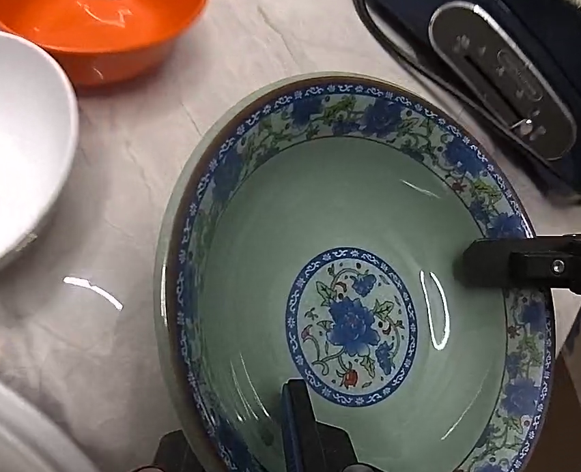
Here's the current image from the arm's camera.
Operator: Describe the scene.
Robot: A pale green bowl with blue floral decoration sits on a light, veined surface, with black gripper fingers at its edge. Parts of an orange bowl and white dishes show on the left. A dark grey object and a cable are at the top right.
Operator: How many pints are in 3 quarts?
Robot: There are 6 pints in 3 quarts.
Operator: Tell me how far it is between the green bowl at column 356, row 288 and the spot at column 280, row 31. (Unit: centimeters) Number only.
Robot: 21.0
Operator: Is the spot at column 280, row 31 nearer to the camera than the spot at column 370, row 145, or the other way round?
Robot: spot at column 370, row 145
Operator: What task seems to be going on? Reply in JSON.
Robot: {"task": "gripping or handling a bowl"}
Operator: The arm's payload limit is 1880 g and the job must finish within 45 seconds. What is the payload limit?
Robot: The payload limit is 1880 g.
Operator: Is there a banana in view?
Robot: No, there is no banana in view.
